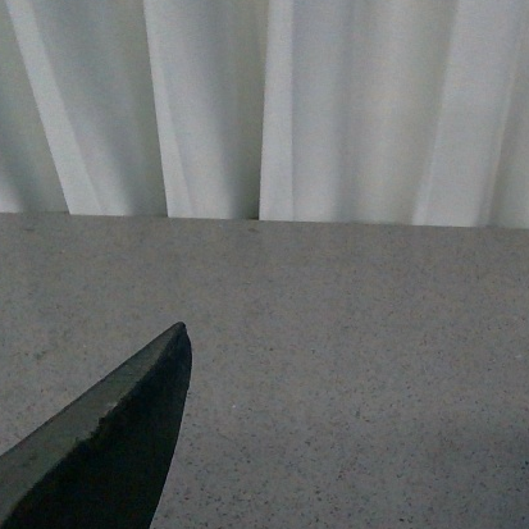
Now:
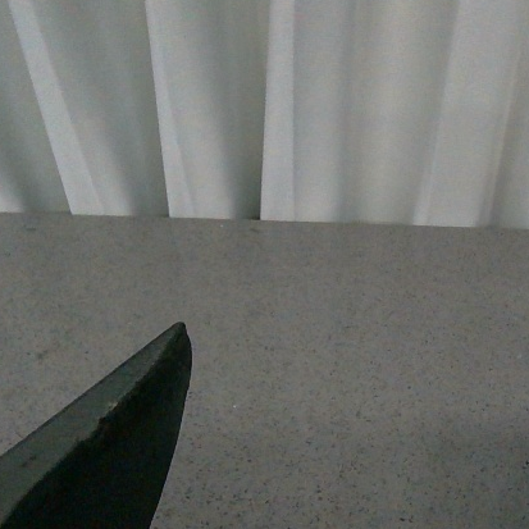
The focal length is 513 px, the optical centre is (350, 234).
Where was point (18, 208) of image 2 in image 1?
[16, 208]
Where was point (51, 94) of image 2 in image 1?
[50, 94]
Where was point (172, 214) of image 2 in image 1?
[170, 214]
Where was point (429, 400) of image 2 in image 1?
[428, 400]
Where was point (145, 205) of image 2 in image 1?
[143, 205]
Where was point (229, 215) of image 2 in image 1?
[228, 216]
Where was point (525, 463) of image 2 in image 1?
[525, 463]
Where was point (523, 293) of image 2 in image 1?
[522, 293]
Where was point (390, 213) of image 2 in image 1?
[389, 213]
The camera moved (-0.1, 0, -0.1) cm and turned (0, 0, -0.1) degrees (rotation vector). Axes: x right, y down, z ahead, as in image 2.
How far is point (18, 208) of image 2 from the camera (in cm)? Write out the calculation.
Same point in image 1: (16, 208)
Lens distortion: small
With the camera's turn undone = (16, 208) rotated by (0, 0, 0.1) degrees = (16, 207)
Shift in x = 16 - 18 = -2 px, too small to triangulate
Depth ≈ 67.6 cm
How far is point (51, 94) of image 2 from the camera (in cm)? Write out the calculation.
Same point in image 1: (50, 94)
Lens distortion: small
With the camera's turn undone = (50, 94) rotated by (0, 0, 0.1) degrees = (50, 93)
Shift in x = 50 - 51 = -1 px, too small to triangulate
Depth ≈ 56.2 cm
